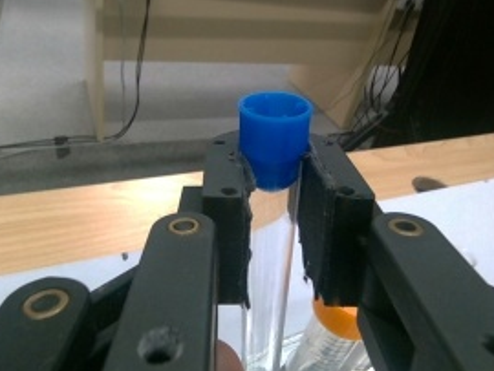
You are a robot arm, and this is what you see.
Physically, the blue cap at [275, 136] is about one inch in length.
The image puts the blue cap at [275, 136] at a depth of four inches.
